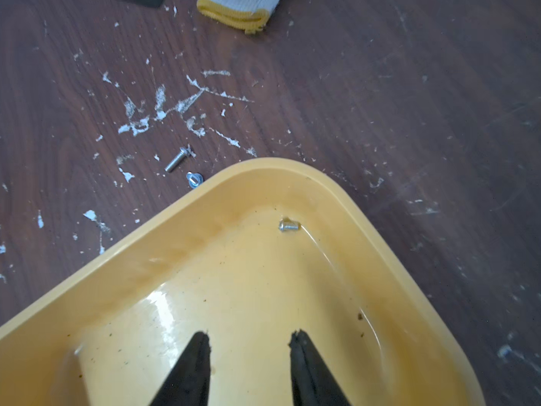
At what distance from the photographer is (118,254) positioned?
0.422ft

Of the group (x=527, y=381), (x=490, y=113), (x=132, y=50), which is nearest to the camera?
(x=527, y=381)

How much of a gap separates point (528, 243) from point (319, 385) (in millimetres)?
186

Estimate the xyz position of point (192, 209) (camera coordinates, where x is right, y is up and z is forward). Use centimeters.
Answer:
(-4.3, -0.3, 13.6)

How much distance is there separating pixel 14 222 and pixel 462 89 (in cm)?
37.7

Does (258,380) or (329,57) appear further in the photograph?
(329,57)

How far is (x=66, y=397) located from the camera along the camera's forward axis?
16.9 cm

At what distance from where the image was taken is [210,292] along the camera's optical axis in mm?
182

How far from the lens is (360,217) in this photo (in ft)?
0.398

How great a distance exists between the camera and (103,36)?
0.778 feet

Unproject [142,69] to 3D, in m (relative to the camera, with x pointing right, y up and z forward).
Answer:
(-0.119, 0.114, 0.226)

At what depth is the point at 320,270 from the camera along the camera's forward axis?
0.594ft

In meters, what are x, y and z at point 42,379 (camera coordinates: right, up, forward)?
(-0.155, -0.111, 0.158)

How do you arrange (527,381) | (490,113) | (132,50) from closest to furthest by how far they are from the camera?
(527,381), (490,113), (132,50)

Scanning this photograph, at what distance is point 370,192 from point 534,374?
0.433 ft

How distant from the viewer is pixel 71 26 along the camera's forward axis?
0.797 feet

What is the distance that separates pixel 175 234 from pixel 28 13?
0.308 m

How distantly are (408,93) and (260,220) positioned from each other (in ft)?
0.468

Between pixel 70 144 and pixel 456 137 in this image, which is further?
pixel 70 144

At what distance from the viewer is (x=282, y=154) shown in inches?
7.90

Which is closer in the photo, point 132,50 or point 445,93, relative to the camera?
point 445,93

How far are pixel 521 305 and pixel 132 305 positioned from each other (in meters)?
0.256

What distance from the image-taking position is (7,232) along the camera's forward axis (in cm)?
20.3
